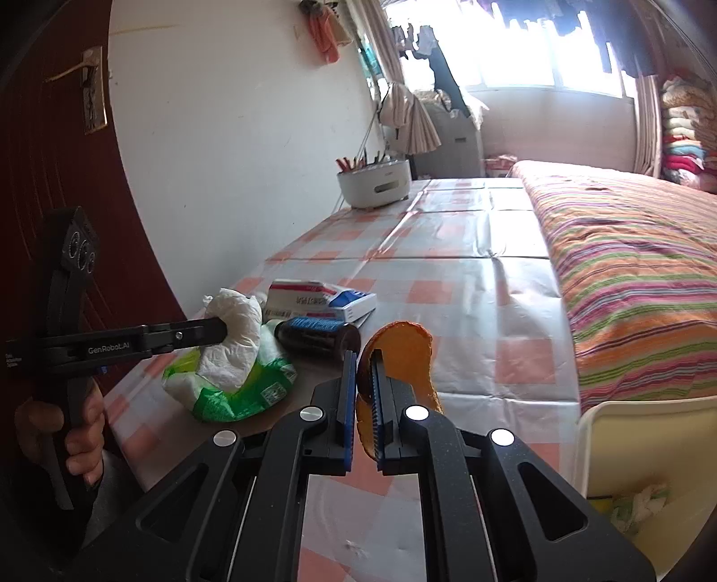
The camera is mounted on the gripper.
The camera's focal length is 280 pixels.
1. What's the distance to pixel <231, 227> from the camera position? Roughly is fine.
Roughly 72 centimetres from the viewpoint.
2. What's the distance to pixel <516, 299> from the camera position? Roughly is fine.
Roughly 29 centimetres from the viewpoint.
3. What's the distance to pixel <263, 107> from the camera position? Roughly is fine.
Roughly 74 centimetres from the viewpoint.
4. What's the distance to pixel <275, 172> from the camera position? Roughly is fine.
Roughly 84 centimetres from the viewpoint.
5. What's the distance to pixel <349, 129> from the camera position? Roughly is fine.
Roughly 123 centimetres from the viewpoint.
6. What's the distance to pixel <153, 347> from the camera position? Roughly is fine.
Roughly 13 centimetres from the viewpoint.
